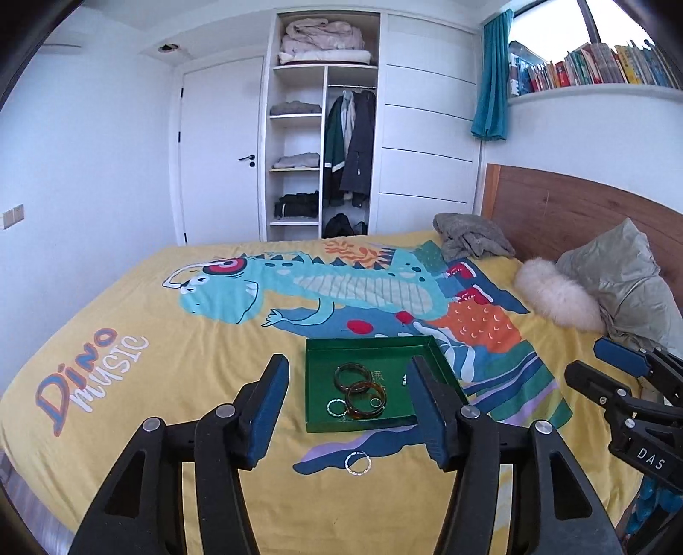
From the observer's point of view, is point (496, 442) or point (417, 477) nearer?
point (496, 442)

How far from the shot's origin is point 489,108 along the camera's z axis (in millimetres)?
1058

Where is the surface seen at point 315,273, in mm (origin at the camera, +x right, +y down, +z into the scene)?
(-115, -61, 942)

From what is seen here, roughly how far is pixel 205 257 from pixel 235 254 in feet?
0.486

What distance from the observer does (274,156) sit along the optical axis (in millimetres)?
1682

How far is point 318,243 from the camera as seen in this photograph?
1.261m

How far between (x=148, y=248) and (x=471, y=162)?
2654 mm

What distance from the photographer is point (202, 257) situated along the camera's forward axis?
3.571ft

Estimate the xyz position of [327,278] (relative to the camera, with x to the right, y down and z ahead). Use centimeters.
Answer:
(-6.9, -4.4, 90.9)

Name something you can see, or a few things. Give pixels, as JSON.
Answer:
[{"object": "loose ring", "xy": [357, 463]}]

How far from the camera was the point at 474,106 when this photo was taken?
1.290 metres

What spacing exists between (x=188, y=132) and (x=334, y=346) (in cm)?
246.0

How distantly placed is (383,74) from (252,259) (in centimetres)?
137.5

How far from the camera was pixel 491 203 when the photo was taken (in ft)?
4.342

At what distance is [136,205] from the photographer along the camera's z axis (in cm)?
156.8

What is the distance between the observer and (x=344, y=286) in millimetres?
856

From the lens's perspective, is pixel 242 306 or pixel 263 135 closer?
pixel 242 306

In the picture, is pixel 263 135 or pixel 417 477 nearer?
pixel 417 477
